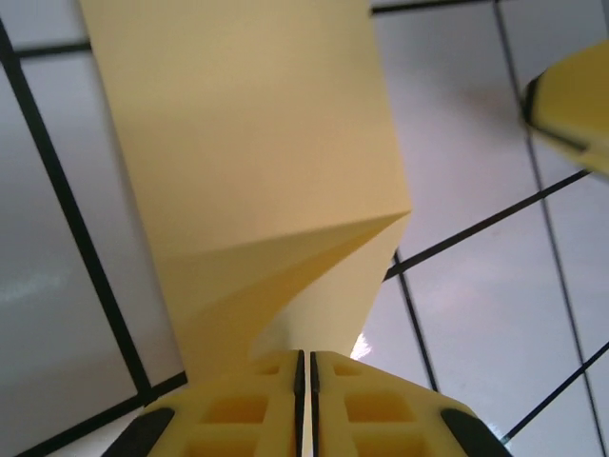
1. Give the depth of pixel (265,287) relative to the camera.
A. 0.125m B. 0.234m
A
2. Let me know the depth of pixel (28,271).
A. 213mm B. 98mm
B
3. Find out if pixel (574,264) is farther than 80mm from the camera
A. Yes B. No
A
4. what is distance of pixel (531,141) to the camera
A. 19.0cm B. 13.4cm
A
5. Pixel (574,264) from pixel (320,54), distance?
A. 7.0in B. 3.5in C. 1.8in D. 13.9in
A
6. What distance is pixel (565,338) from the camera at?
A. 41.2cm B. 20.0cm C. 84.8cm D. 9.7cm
B
